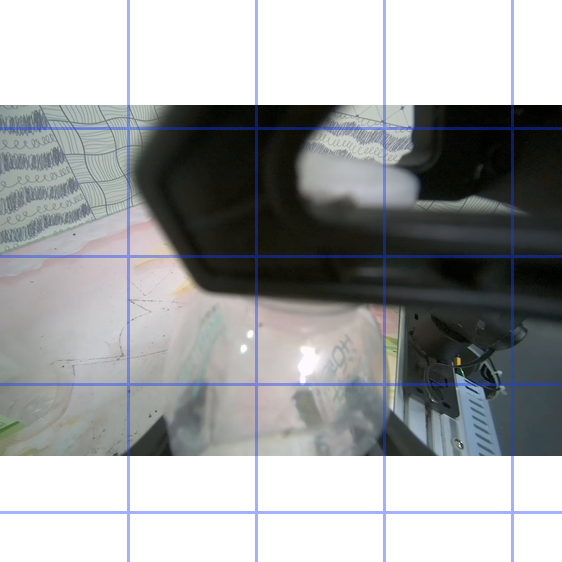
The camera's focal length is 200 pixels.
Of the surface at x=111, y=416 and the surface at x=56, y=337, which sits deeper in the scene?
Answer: Farther: the surface at x=56, y=337
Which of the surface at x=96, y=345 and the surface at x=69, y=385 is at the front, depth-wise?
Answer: That's the surface at x=69, y=385.
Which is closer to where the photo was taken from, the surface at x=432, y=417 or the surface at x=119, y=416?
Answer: The surface at x=119, y=416 is in front.
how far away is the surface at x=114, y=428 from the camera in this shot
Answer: It's roughly 0.22 metres from the lens.
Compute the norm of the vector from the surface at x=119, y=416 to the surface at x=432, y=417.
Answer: About 0.40 metres, straight-line.
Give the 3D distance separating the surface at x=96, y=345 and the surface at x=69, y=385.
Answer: I get 0.05 metres.
